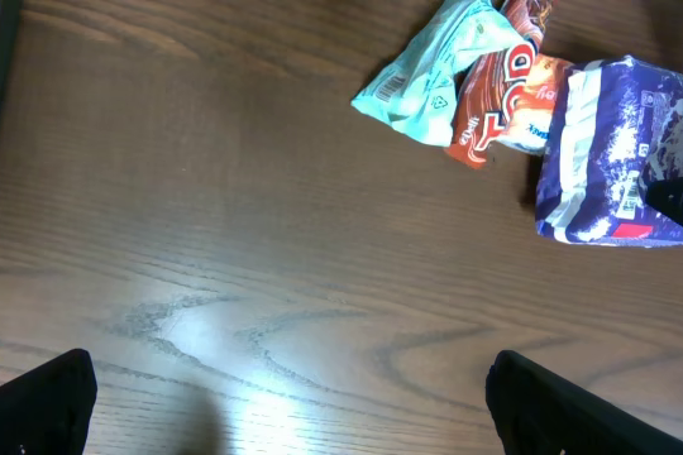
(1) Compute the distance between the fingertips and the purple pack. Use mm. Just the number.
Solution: 336
